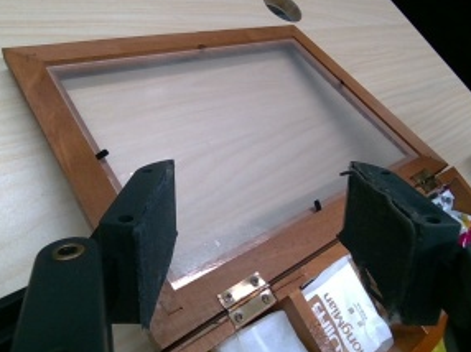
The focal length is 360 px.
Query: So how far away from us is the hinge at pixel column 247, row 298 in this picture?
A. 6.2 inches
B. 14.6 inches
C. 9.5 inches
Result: A
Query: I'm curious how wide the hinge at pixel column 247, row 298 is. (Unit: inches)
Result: 0.6 inches.
